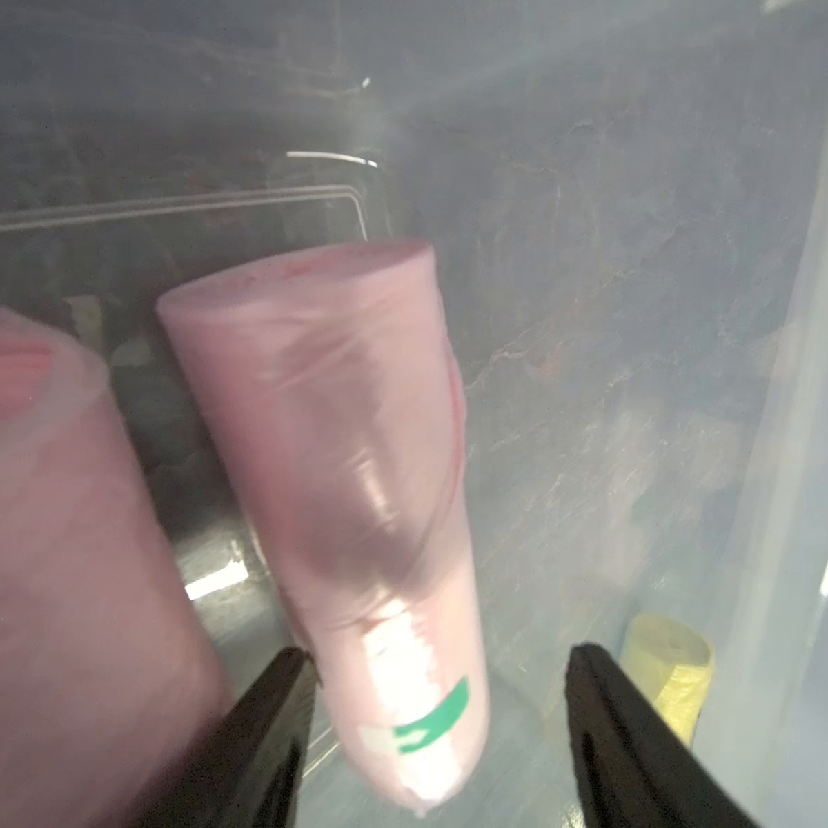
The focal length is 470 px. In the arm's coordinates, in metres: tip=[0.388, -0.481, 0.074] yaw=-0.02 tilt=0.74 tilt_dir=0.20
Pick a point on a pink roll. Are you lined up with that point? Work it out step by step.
Pink roll: pixel (364, 519)
Spot straight below the gripper: (409, 649)
Error right in the image ≈ -0.008 m
Error up in the image ≈ 0.032 m
Image right, in the arm's axes = (cos(yaw), sin(yaw)) = (cos(-0.02), sin(-0.02)) = (1.000, -0.020)
Image up, in the arm's axes = (-sin(yaw), cos(yaw)) = (0.020, 1.000)
Move = error right · image right + error up · image up = -0.008 · (1.000, -0.020) + 0.032 · (0.020, 1.000) = (-0.007, 0.032) m
New position = tip + move = (0.388, -0.481) + (-0.007, 0.032) = (0.381, -0.449) m
Distance to move = √((-0.007)² + 0.032²) = 0.033 m
Lined up (within 0.02 m)? 0.033 ≥ 0.02, so no
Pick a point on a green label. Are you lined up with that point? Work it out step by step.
Green label: pixel (419, 734)
Spot straight below the gripper: (409, 649)
Error right in the image ≈ 0.002 m
Error up in the image ≈ -0.024 m
Image right, in the arm's axes = (cos(yaw), sin(yaw)) = (cos(-0.02), sin(-0.02)) = (1.000, -0.020)
Image up, in the arm's axes = (-sin(yaw), cos(yaw)) = (0.020, 1.000)
Move = error right · image right + error up · image up = 0.002 · (1.000, -0.020) + (-0.024) · (0.020, 1.000) = (0.002, -0.024) m
New position = tip + move = (0.388, -0.481) + (0.002, -0.024) = (0.390, -0.505) m
Distance to move = √(0.002² + (-0.024)²) = 0.024 m
Lined up (within 0.02 m)? 0.024 ≥ 0.02, so no
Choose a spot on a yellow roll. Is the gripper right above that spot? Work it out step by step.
Yellow roll: pixel (668, 665)
Spot straight below the gripper: (409, 649)
Error right in the image ≈ 0.199 m
Error up in the image ≈ -0.145 m
Image right, in the arm's axes = (cos(yaw), sin(yaw)) = (cos(-0.02), sin(-0.02)) = (1.000, -0.020)
Image up, in the arm's axes = (-sin(yaw), cos(yaw)) = (0.020, 1.000)
Move = error right · image right + error up · image up = 0.199 · (1.000, -0.020) + (-0.145) · (0.020, 1.000) = (0.196, -0.149) m
New position = tip + move = (0.388, -0.481) + (0.196, -0.149) = (0.584, -0.630) m
Distance to move = √(0.196² + (-0.149)²) = 0.246 m
Lined up (within 0.02 m)? 0.246 ≥ 0.02, so no
